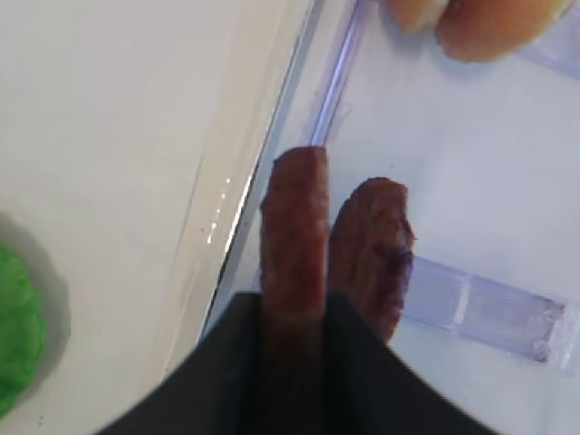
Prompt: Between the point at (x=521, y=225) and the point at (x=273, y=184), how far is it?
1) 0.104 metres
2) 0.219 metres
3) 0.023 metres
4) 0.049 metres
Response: 2

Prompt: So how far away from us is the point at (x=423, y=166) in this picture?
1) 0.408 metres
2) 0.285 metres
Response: 2

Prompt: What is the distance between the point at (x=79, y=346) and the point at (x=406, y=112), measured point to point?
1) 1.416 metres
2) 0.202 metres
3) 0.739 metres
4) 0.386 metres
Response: 2

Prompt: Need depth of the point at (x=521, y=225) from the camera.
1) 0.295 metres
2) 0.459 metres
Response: 1

